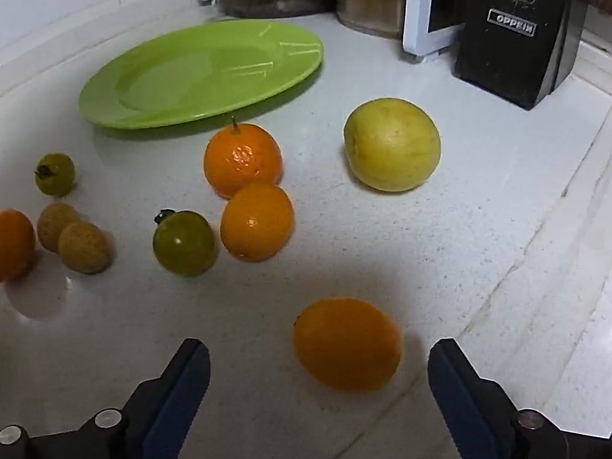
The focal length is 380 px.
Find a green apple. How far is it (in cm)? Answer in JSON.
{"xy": [392, 142], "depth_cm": 16.8}
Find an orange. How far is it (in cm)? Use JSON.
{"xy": [345, 339], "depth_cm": 11.6}
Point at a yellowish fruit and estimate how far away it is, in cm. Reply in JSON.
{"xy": [82, 247], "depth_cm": 15.2}
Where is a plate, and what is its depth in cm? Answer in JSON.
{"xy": [214, 68], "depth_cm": 30.4}
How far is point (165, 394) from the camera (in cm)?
7.9
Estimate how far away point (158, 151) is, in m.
0.23
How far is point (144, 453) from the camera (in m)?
0.06
